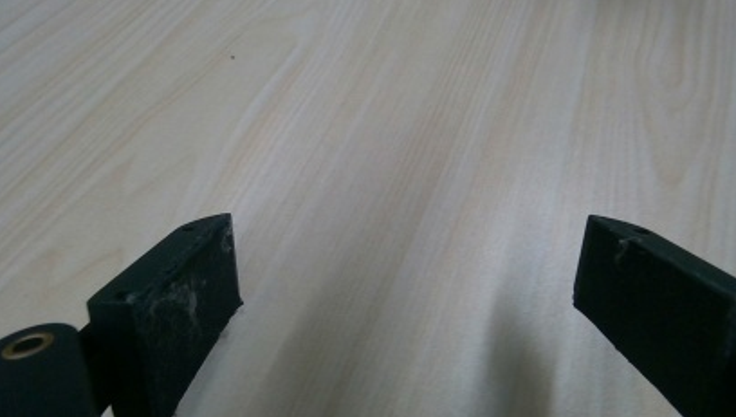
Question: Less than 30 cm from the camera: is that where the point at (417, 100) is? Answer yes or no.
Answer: yes

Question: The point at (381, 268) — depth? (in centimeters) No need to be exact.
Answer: approximately 13 cm

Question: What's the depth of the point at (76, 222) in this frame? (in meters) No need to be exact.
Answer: approximately 0.14 m

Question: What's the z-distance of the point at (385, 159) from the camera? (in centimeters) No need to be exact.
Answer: approximately 15 cm

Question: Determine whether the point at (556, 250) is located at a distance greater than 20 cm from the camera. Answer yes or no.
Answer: no

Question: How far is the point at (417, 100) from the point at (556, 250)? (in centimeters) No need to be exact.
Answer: approximately 8 cm

